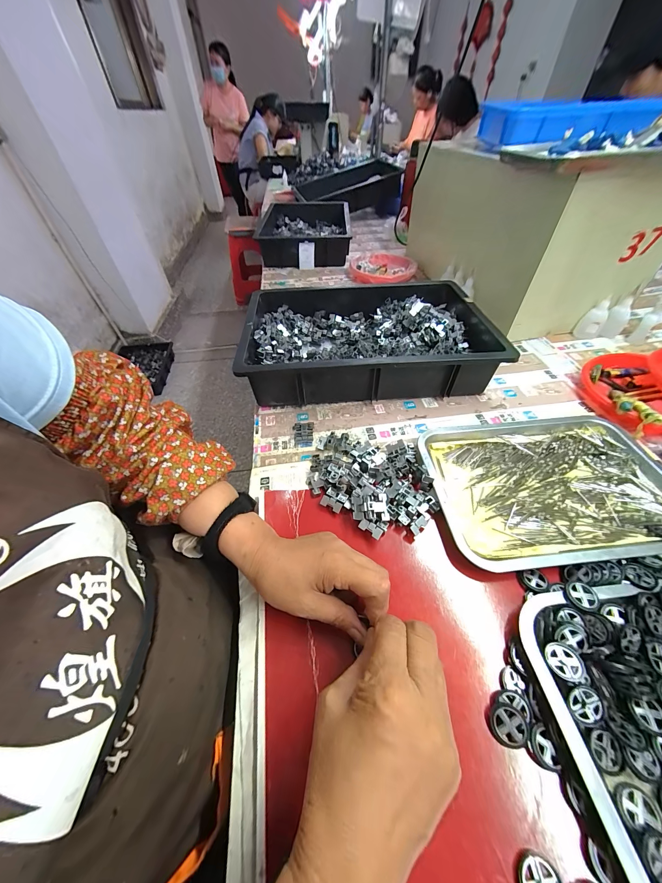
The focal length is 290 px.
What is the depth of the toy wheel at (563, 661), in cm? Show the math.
Edges: (546, 644), (584, 683)
Actual span ≈ 4.7 cm
Span in the image = √((584 - 546)² + (683 - 644)²) = 54 px
Depth = focal length × actual span / span in the image = 290 × 4.7 / 54 = 25.2 cm
